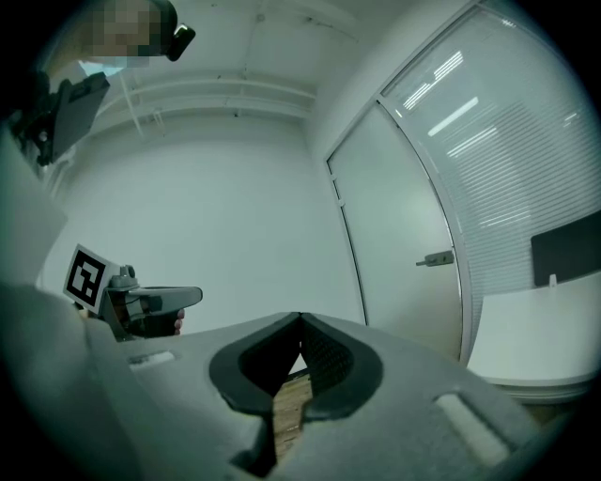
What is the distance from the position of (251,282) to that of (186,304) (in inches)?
41.54

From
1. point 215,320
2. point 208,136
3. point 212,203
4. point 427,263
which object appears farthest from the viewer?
point 208,136

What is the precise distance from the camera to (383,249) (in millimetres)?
1009

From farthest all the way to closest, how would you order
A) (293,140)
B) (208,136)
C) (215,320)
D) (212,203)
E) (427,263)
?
(293,140) > (208,136) > (212,203) > (215,320) > (427,263)

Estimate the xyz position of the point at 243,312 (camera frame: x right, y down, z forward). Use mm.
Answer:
(-485, 590, 1027)

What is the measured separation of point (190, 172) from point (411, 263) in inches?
82.52

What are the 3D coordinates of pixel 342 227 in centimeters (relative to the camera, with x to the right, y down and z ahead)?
(39.6, -12.3, 140.3)

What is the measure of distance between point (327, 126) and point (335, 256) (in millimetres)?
1515

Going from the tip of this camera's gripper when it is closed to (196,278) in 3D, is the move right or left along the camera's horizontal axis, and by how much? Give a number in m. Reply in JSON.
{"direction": "left", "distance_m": 0.856}

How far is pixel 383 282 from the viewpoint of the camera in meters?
1.019

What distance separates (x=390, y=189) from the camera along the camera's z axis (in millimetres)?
892

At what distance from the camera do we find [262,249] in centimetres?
122.4

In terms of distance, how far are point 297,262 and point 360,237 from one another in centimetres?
62.3

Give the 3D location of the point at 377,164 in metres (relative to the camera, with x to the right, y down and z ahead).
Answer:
(0.577, -0.581, 0.945)

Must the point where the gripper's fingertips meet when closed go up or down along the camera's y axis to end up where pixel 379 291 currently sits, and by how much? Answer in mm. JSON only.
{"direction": "down", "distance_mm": 380}

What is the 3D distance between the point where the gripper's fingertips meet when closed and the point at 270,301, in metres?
1.155

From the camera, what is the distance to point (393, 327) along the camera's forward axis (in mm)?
913

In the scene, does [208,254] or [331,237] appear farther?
[331,237]

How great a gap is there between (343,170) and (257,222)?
978mm

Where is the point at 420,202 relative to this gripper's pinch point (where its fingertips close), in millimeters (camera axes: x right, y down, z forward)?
(730, -285, 606)

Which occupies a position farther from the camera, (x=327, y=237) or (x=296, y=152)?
(x=296, y=152)

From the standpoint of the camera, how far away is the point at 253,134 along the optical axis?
5.059 ft

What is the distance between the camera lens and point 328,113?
4.304 ft

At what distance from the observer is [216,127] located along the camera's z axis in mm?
1378

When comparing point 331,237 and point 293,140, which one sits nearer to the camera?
point 331,237

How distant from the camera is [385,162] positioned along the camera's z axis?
88.2 cm

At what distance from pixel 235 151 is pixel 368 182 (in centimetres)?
146.8
